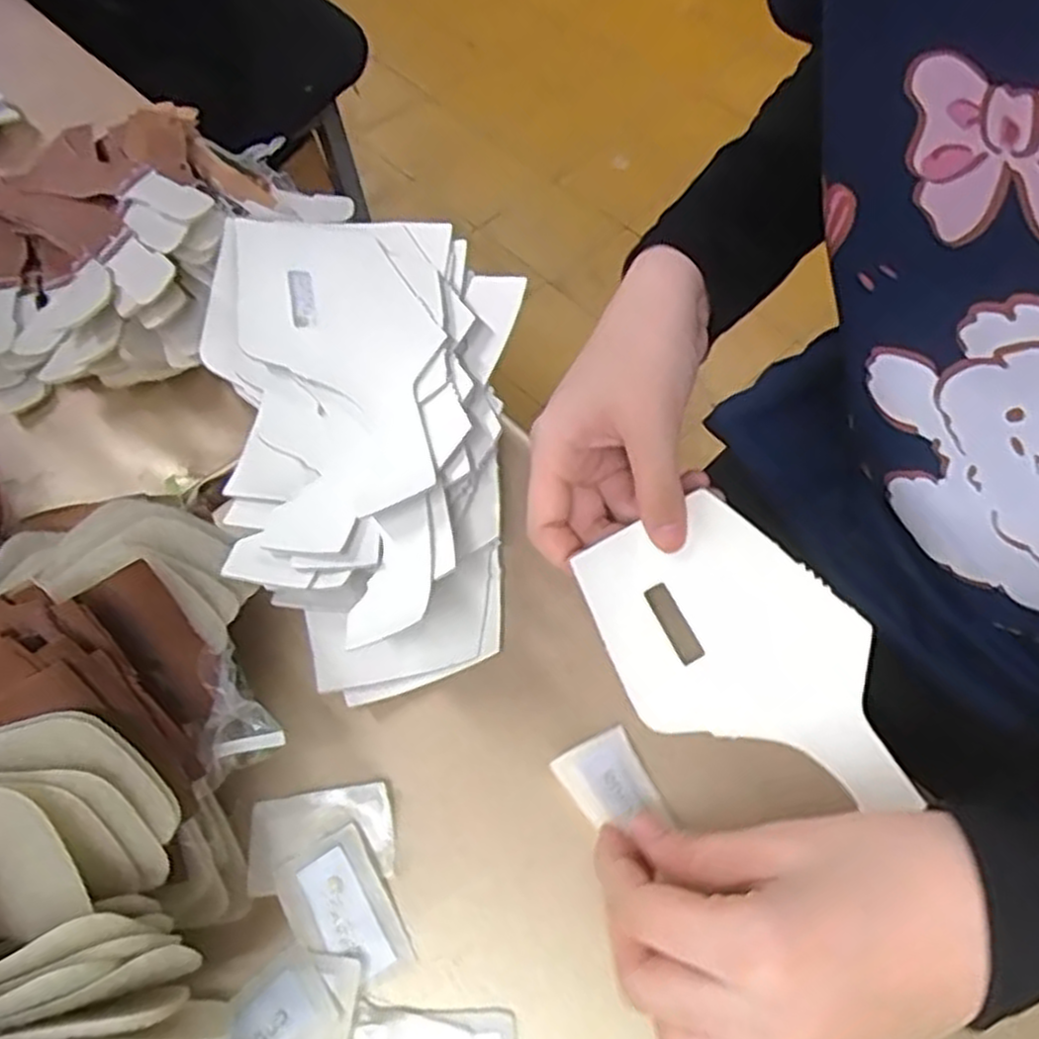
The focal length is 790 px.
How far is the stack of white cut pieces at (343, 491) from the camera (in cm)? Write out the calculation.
Edges: (383, 222), (349, 705)
True span ≈ 23.0 cm
Apparent span = sqrt((383 - 349)^2 + (705 - 222)^2) = 484 px
Depth = focal length * true span / apparent span = 790 * 23.0 / 484 = 37.5 cm
